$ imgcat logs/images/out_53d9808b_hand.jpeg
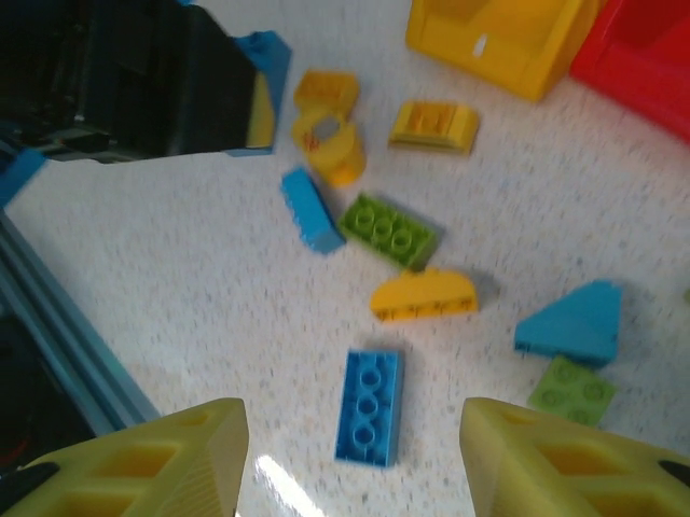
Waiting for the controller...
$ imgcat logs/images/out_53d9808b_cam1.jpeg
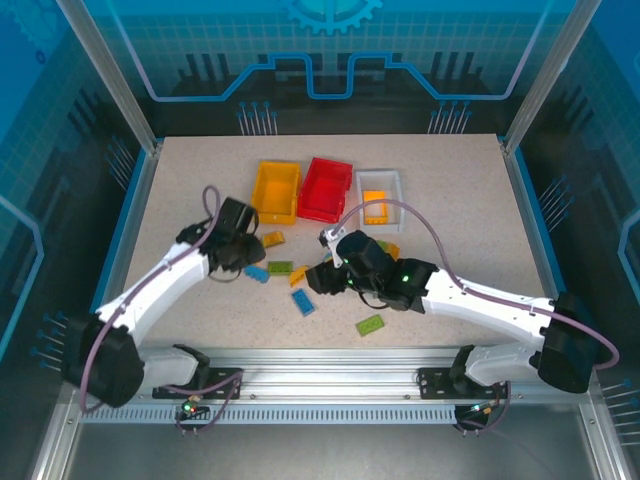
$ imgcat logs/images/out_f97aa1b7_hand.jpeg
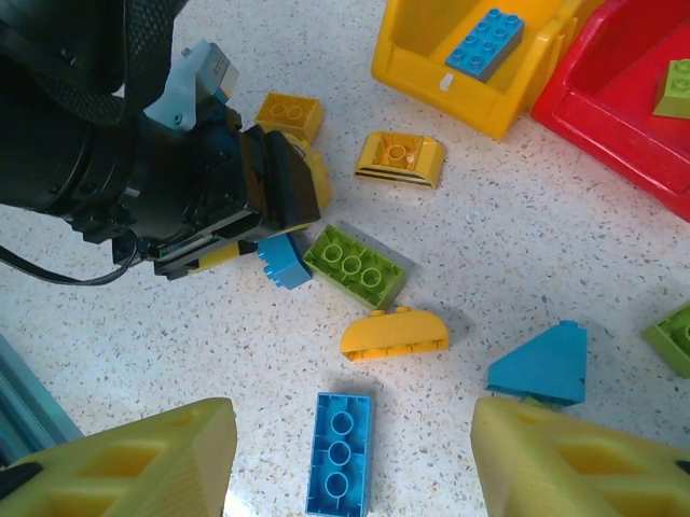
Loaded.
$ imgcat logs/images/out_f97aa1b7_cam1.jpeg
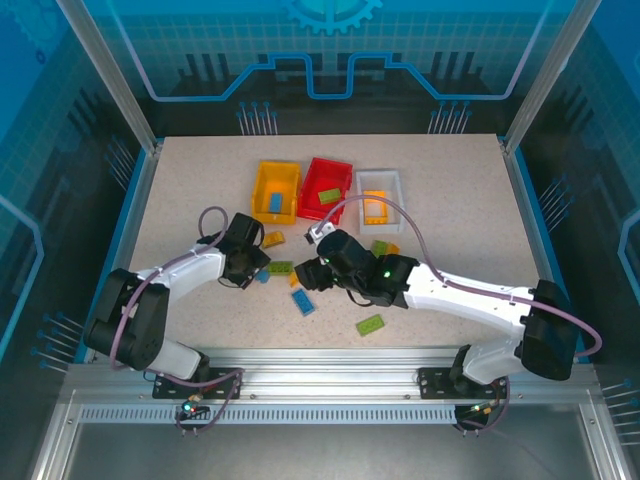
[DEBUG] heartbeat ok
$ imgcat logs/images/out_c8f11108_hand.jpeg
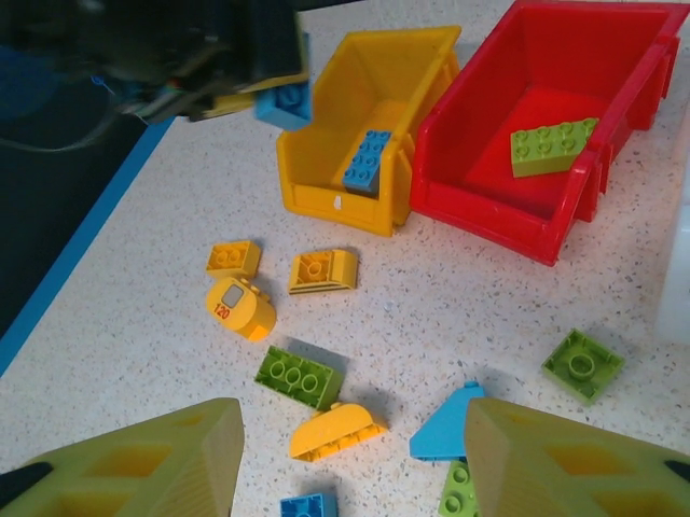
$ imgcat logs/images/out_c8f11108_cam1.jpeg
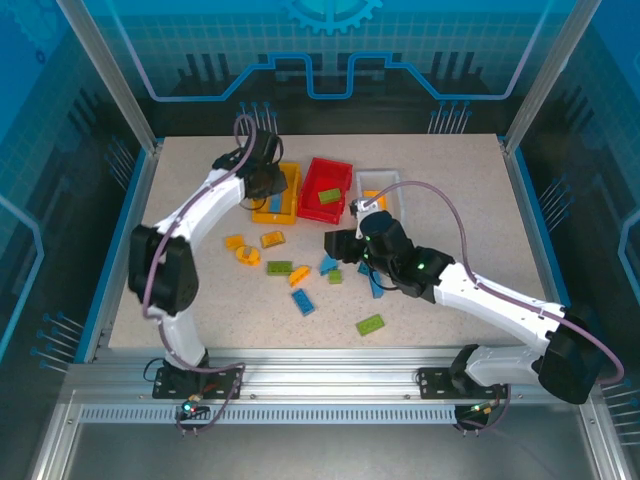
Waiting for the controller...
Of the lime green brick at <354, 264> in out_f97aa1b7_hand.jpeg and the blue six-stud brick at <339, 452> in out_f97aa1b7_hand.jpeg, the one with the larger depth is the lime green brick.
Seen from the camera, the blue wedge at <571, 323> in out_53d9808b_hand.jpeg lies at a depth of 21.7 centimetres.
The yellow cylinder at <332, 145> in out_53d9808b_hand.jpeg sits 31.3 centimetres from the camera.
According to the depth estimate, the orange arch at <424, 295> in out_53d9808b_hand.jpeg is 24.8 centimetres from the camera.
